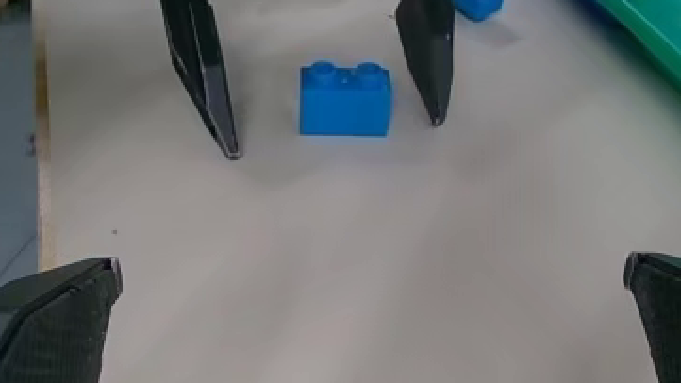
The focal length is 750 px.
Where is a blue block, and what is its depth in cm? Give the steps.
Position in the image: (342, 102)
Endpoints: (300, 98), (390, 100)
Span in pixels = √((390 − 300)² + (100 − 98)²) = 90 px
Real span ≈ 3.1 cm
Depth = focal length × real span ÷ span in pixels = 750 × 3.1 ÷ 90 = 25.8 cm
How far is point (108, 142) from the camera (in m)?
0.256
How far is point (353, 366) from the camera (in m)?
0.200
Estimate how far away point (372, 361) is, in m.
0.202
